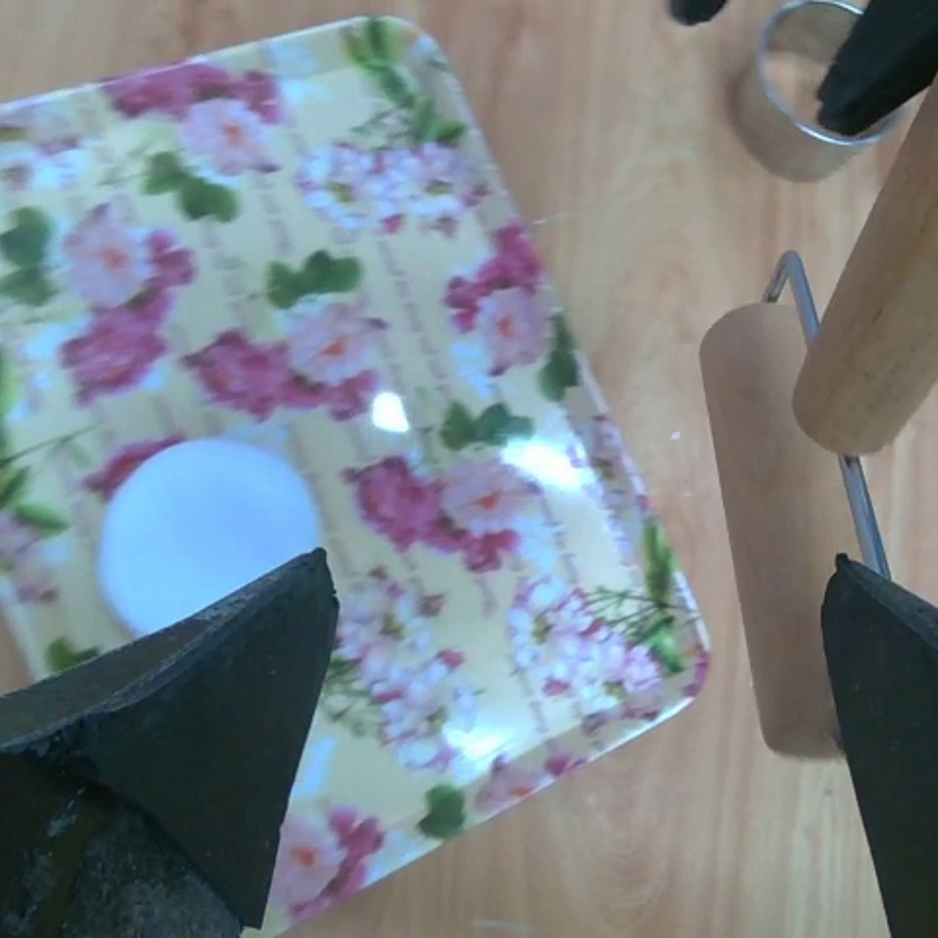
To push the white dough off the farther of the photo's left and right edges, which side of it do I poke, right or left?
Left

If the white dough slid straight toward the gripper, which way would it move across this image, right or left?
Right

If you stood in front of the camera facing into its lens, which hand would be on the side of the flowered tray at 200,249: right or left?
Right

